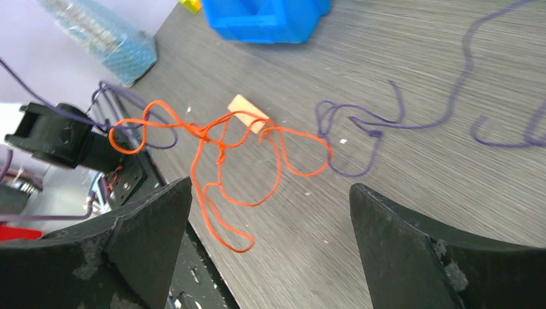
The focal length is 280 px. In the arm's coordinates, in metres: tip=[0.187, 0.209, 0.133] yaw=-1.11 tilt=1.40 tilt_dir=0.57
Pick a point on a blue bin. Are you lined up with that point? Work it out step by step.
Blue bin: at (270, 22)
Spot straight below the gripper: (348, 230)
Error right in the image ≈ -0.041 m
Error up in the image ≈ 0.229 m
Image right, in the arm's axes = (cos(yaw), sin(yaw)) = (cos(-1.11), sin(-1.11)) = (0.445, -0.896)
Image up, in the arm's axes = (-sin(yaw), cos(yaw)) = (0.896, 0.445)
Move = error right · image right + error up · image up = -0.041 · (0.445, -0.896) + 0.229 · (0.896, 0.445) = (0.187, 0.139) m
Goal = tip + move = (0.187, 0.209) + (0.187, 0.139) = (0.374, 0.348) m
Distance to move = √(0.187² + 0.139²) = 0.233 m
Lined up (within 0.02 m)? 0.233 ≥ 0.02, so no
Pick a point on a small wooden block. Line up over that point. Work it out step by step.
Small wooden block: at (239, 104)
Spot straight below the gripper: (348, 230)
Error right in the image ≈ -0.118 m
Error up in the image ≈ 0.172 m
Image right, in the arm's axes = (cos(yaw), sin(yaw)) = (cos(-1.11), sin(-1.11)) = (0.445, -0.896)
Image up, in the arm's axes = (-sin(yaw), cos(yaw)) = (0.896, 0.445)
Move = error right · image right + error up · image up = -0.118 · (0.445, -0.896) + 0.172 · (0.896, 0.445) = (0.102, 0.182) m
Goal = tip + move = (0.187, 0.209) + (0.102, 0.182) = (0.289, 0.391) m
Distance to move = √(0.102² + 0.182²) = 0.209 m
Lined up already (within 0.02 m)? 0.209 ≥ 0.02, so no
